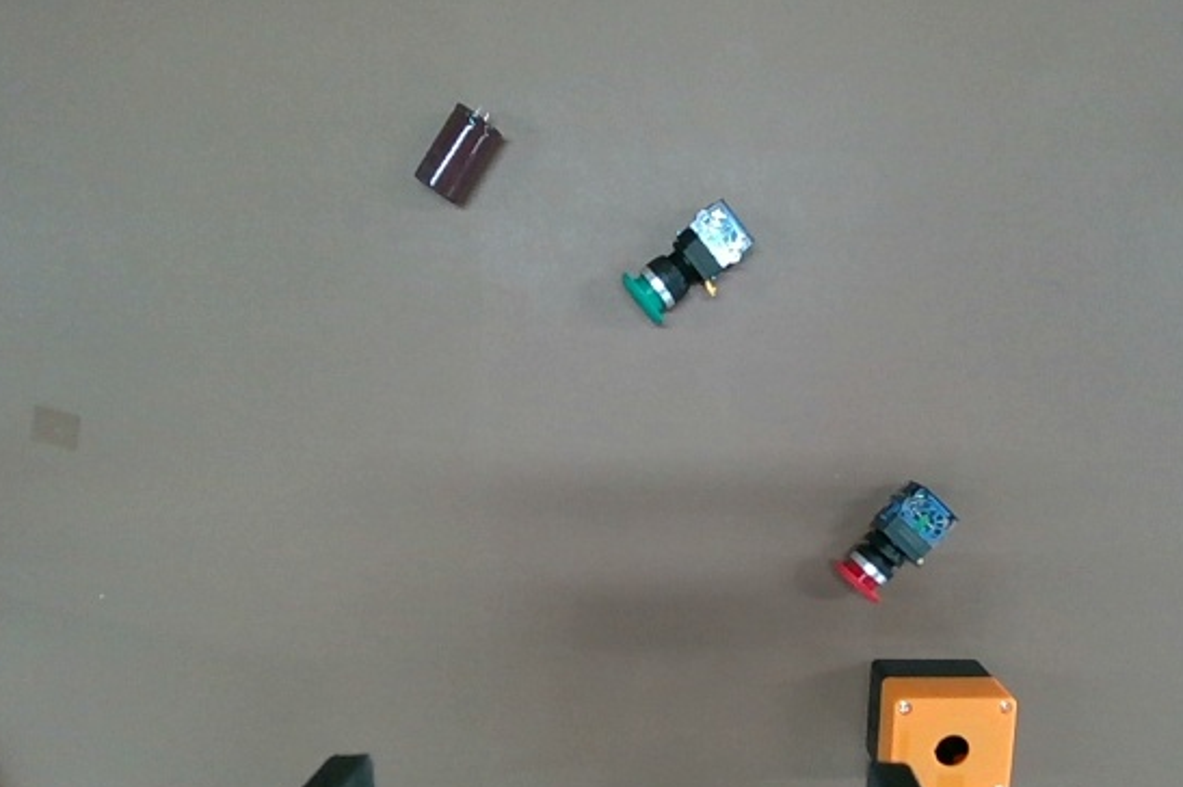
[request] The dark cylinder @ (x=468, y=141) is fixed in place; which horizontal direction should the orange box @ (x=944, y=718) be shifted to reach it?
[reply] Left.
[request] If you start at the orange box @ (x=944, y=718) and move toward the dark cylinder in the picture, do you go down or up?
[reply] Up.
